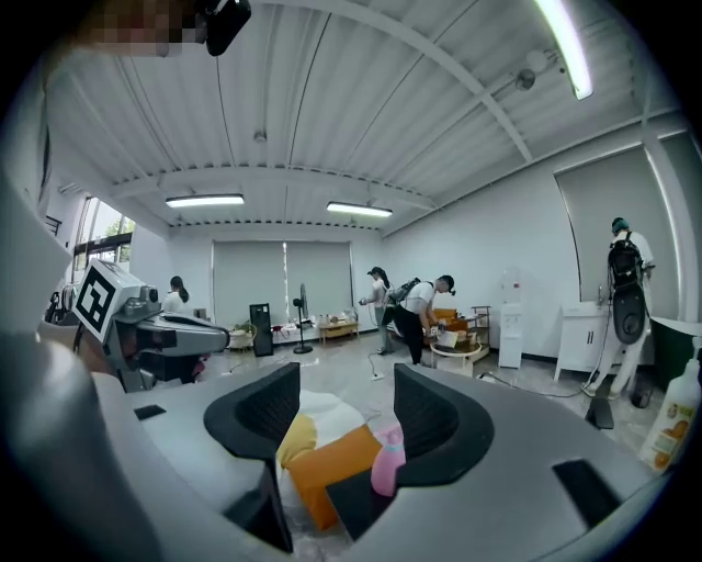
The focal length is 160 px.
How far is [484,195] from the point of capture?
208.9cm

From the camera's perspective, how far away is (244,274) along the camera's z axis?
3311 millimetres

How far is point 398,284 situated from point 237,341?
3.957 meters

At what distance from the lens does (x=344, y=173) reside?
210.9 cm

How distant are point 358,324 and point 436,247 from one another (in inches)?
93.68

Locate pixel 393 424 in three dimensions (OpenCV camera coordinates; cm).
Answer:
(37.2, 127.1, 117.0)

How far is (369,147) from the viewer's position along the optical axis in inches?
64.18

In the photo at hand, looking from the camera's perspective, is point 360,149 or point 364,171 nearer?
point 360,149

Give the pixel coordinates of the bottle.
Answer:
[387,467]

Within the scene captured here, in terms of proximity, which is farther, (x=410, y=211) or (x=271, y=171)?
(x=410, y=211)

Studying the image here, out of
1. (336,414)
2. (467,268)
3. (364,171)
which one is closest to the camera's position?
(336,414)

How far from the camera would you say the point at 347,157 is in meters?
1.786

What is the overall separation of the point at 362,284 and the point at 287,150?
3328mm

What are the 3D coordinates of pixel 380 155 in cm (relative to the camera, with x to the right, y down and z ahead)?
(36.0, -157.0, 176.1)

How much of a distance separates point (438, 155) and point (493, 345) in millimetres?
2899

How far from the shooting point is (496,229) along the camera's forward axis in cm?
200.8

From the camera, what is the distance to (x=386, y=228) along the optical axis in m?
4.272

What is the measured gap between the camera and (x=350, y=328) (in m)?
3.679
